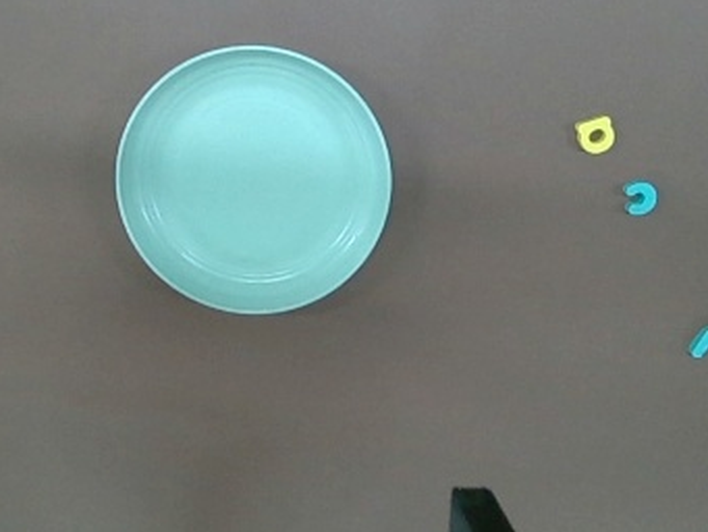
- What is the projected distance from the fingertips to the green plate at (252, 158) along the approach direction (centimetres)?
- That'd be 43.8 cm.
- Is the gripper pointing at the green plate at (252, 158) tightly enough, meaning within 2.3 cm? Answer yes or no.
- no
